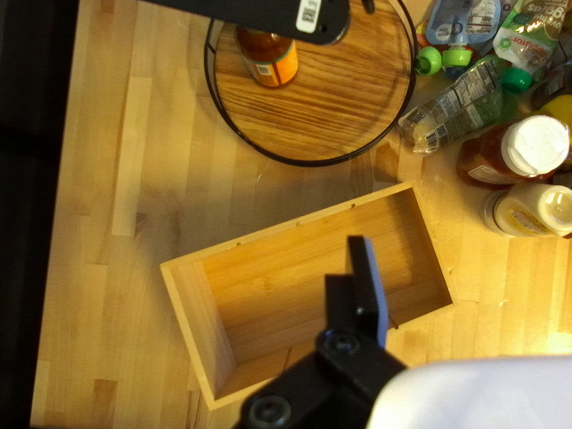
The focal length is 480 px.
How far is the point at (246,278) away from the point at (460,167)?
A: 282 millimetres B: 505 millimetres C: 1624 millimetres D: 906 millimetres
A
How far is the point at (3,369) away from the point at (267,316)?
A: 1498 millimetres B: 467 millimetres C: 836 millimetres D: 261 millimetres
B
How far is the point at (428,156) away from the point at (302,329)?
A: 120 millimetres B: 256 millimetres C: 82 millimetres D: 175 millimetres
B
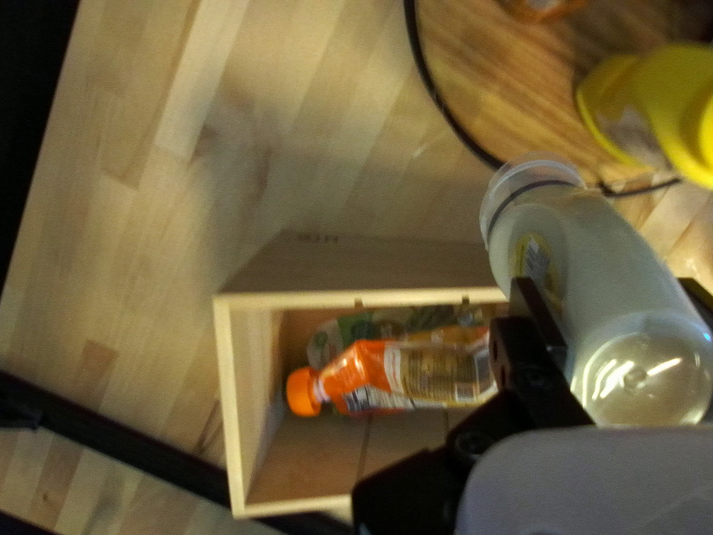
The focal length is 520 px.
How far is the point at (396,488) away from the point at (476,181)?
A: 512 millimetres B: 174 millimetres C: 298 millimetres D: 101 millimetres
C
How far is the point at (594,61) away from the point at (443,384)?
A: 155 millimetres B: 221 millimetres
B
How far is the point at (562,55) away from the point at (546,375)?
A: 264 millimetres B: 106 millimetres C: 167 millimetres D: 416 millimetres
A
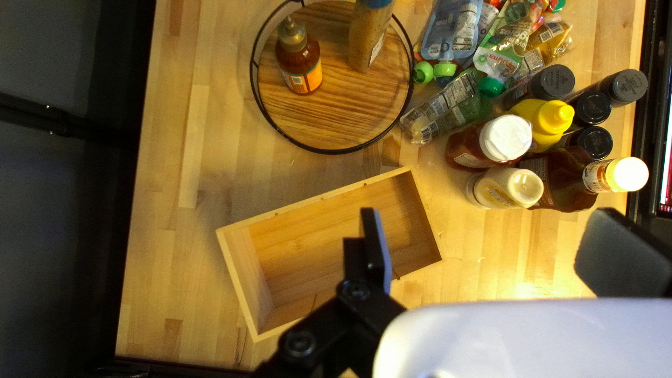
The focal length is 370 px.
How far is the point at (24,157) away from the point at (562,158)?
A: 1383 millimetres B: 764 millimetres
B
How far is the point at (330,342) away from the point at (548,154)?
A: 1336 millimetres B: 954 millimetres C: 681 millimetres D: 486 millimetres
D
How far is the point at (521,200) away from the point at (99,49)?
A: 313 millimetres B: 771 millimetres C: 1208 millimetres D: 491 millimetres
B
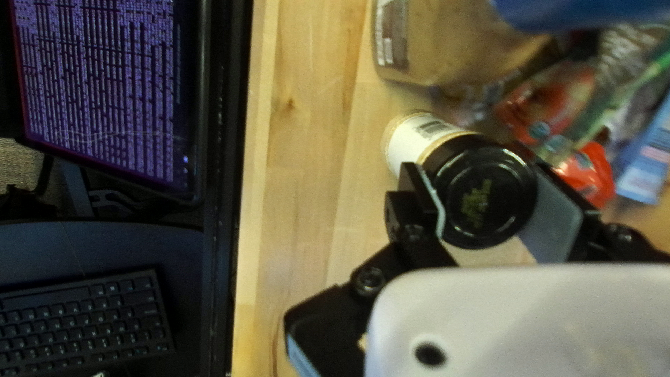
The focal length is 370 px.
How far is the point at (364,56) away from the point at (129,138)?
A: 110 millimetres B: 176 millimetres
B
How far is the point at (599,179) away from the point at (591,212)?
A: 70 millimetres B: 154 millimetres
B
How far is the point at (175,51) away from the point at (36,261)?
A: 428 millimetres B: 208 millimetres
A
